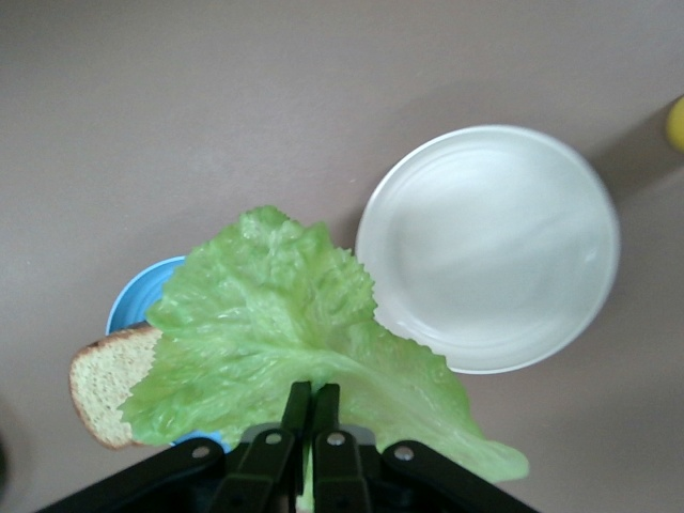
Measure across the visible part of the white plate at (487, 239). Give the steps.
Physical size ~ 19.7 cm
Edge pixels: (385, 178), (596, 312)
Size in pixels = sqrt((596 - 385)**2 + (312 - 178)**2) = 250 px
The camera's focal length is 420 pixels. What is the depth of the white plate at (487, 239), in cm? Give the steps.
Depth = focal length * physical size / size in pixels = 420 * 19.7 / 250 = 33.1 cm
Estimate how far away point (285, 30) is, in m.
0.333
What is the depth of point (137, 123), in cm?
36.4
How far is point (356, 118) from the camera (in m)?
0.341
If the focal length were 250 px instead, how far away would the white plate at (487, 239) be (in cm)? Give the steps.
Depth = focal length * physical size / size in pixels = 250 * 19.7 / 250 = 19.7 cm
